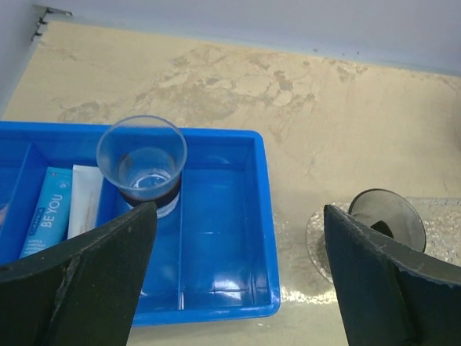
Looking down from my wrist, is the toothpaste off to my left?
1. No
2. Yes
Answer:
2
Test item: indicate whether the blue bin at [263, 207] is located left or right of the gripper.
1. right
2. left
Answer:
1
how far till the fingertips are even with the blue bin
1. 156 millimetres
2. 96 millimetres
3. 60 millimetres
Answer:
2
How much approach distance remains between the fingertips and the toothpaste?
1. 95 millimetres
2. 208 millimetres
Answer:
1
